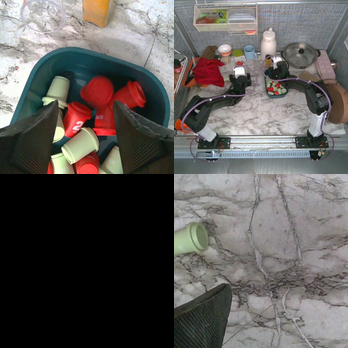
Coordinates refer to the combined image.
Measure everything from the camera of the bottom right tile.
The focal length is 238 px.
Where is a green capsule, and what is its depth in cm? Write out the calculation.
Position in the image: (185, 238)
Edge pixels: (184, 227), (186, 252)
Apparent size = √((186 − 184)² + (252 − 227)²) = 25 px
Physical size ≈ 2.8 cm
Distance from the camera = focal length × physical size / apparent size = 238 × 2.8 / 25 = 26.7 cm
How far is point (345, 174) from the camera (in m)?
0.333
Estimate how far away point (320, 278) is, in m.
0.274
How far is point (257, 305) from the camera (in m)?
0.262
